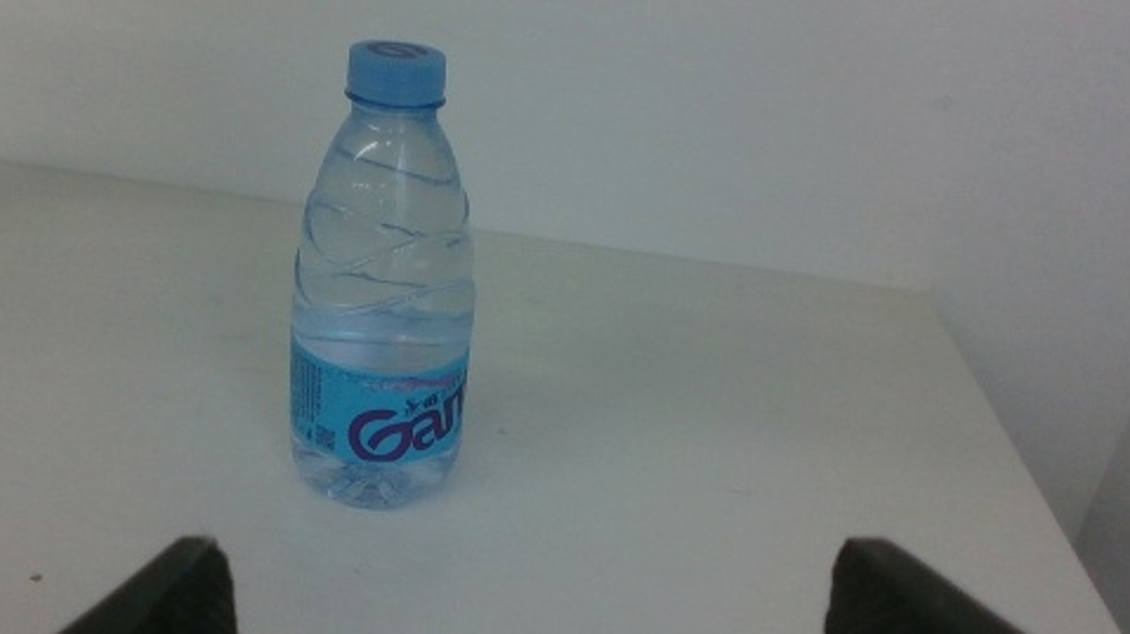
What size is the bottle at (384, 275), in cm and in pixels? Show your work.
Actual size ≈ 17.1 cm
Edges: (369, 508), (401, 42)
Size in the image = √((401 − 369)² + (508 − 42)²) = 467 px
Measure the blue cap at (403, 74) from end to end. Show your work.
Actual size ≈ 3.2 cm
Edges: (347, 74), (444, 74)
Size in the image = 444 − 347 = 97 px
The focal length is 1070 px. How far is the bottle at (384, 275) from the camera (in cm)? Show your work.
Distance from the camera = focal length × actual size / size in the image = 1070 × 17.1 / 467 = 39.2 cm
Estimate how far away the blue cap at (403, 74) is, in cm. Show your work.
Distance from the camera = focal length × actual size / size in the image = 1070 × 3.2 / 97 = 35.3 cm
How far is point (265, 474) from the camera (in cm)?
42.5
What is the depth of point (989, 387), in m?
0.69
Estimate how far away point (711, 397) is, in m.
0.52
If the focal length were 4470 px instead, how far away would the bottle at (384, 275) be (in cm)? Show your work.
Distance from the camera = focal length × actual size / size in the image = 4470 × 17.1 / 467 = 163.7 cm
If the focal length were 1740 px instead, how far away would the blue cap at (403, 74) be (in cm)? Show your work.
Distance from the camera = focal length × actual size / size in the image = 1740 × 3.2 / 97 = 57.4 cm
